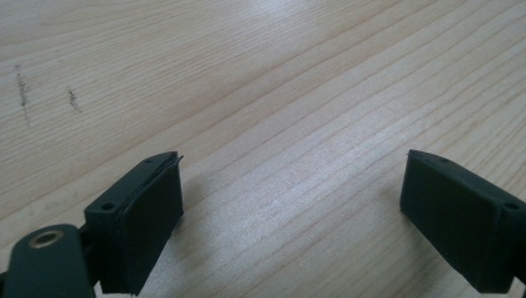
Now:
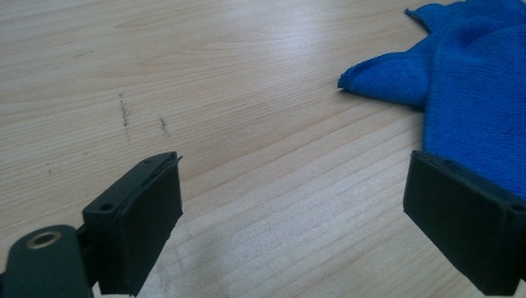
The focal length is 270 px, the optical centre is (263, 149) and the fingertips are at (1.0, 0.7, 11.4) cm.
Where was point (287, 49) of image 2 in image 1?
out of view
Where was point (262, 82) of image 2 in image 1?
[198, 30]
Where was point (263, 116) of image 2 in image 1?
[198, 72]
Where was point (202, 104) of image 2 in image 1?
[122, 67]
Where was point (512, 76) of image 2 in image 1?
out of view
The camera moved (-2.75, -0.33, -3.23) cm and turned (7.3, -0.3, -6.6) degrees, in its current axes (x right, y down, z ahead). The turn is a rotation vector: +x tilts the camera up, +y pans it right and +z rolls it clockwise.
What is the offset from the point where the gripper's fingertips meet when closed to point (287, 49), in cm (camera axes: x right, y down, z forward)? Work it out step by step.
In image 1: out of view, so can't triangulate
Depth ~ 20.6 cm
Right of the camera = (x - centre x) * depth / focal length = (287 - 263) * 20.6 / 270 = 1.8 cm
Down from the camera = (y - centre y) * depth / focal length = (49 - 149) * 20.6 / 270 = -7.6 cm
Offset = (right, down, depth) - fingertips = (1.8, -7.6, 20.6) - (1.0, 0.7, 11.4) = (0.8, -8.3, 9.2) cm
Would the fingertips close on that exact spot? no
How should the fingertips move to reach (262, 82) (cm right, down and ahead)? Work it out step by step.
In image 1: (198, 30)
Lens distortion: small
With the camera's turn undone = (198, 30) rotated by (-7.3, 0.3, 6.6) degrees = (214, 63)
Shift in x = 214 - 262 = -48 px
Pixels from centre = 214 - 263 = -49 px
Depth = (focal length * move right - pixels from centre * move ahead) / shift = (270 * (-2.75) - (-49) * (-3.23)) / (-48) = (-742.5 - 158.27) / (-48) = -900.77 / (-48) = 18.8 cm
Right of the camera = (x - centre x) * depth / focal length = (262 - 263) * 18.8 / 270 = -0.1 cm
Down from the camera = (y - centre y) * depth / focal length = (82 - 149) * 18.8 / 270 = -4.7 cm
Offset = (right, down, depth) - fingertips = (-0.1, -4.7, 18.8) - (1.0, 0.7, 11.4) = (-1.1, -5.4, 7.4) cm
Would the fingertips close on that exact spot? no
